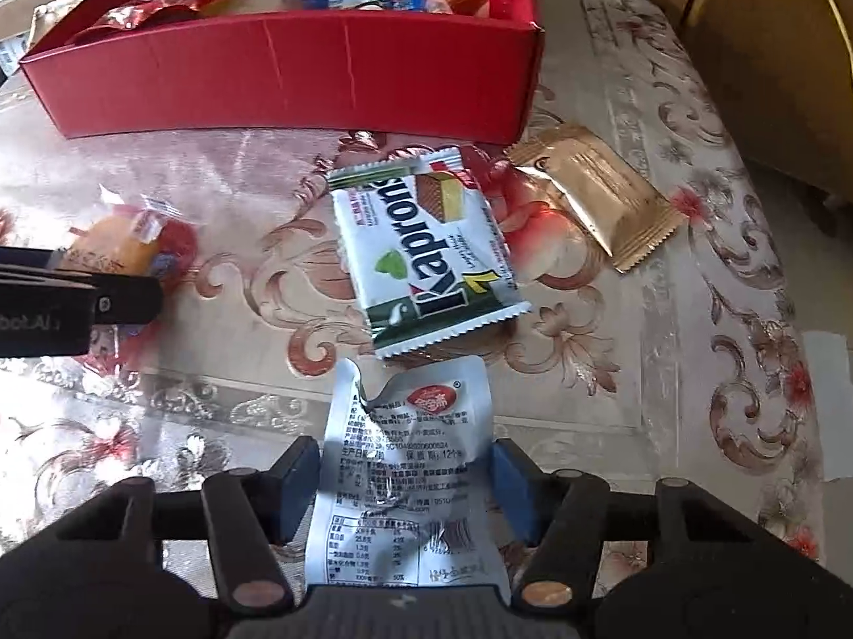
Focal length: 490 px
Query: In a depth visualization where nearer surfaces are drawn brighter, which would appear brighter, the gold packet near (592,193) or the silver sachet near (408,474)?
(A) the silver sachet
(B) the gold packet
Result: (A) the silver sachet
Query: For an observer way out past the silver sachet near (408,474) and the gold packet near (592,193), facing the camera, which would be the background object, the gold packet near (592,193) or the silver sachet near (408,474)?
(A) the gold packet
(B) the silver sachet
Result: (B) the silver sachet
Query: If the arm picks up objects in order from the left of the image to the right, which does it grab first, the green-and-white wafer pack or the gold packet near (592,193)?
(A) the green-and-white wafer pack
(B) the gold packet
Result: (A) the green-and-white wafer pack
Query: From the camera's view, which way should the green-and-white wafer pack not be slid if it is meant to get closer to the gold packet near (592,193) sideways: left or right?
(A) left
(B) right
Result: (A) left
